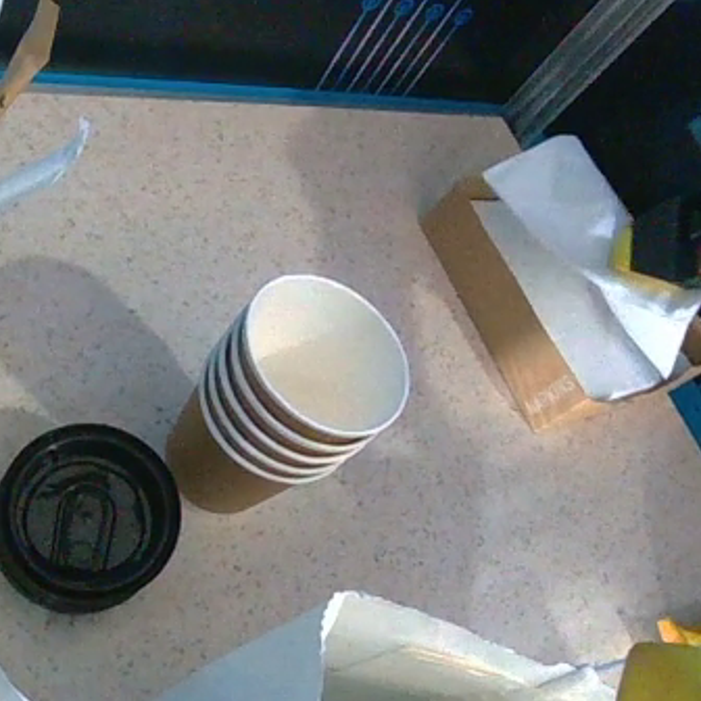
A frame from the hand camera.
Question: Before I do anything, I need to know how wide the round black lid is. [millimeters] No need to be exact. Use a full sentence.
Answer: The real width of the round black lid is roughly 92 millimeters.

